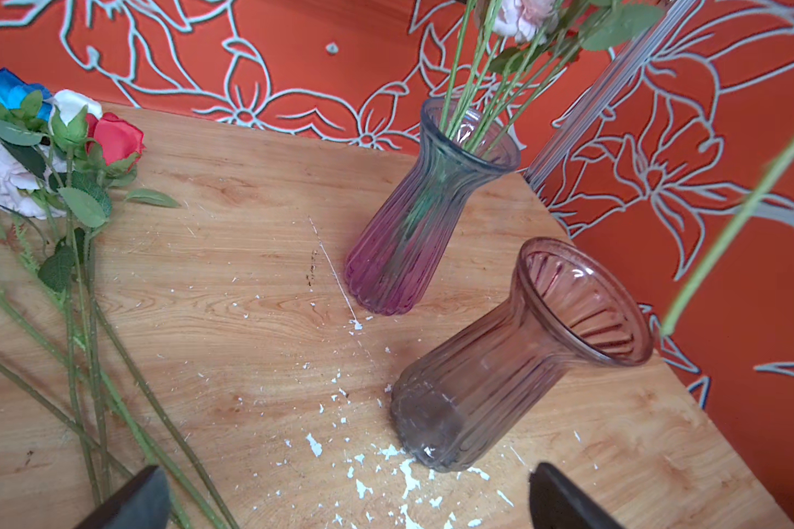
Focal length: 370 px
How much more must the gripper move forward for its fingers to be level with the purple vase located at (397, 252)? Round it.
31 cm
In which lateral direction, left or right, does the purple vase located at (397, 252) sit relative to the gripper?
Right
